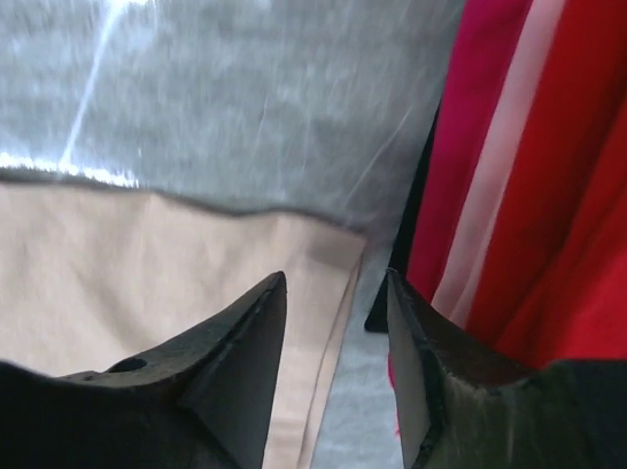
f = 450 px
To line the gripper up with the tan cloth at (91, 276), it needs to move 9cm left.
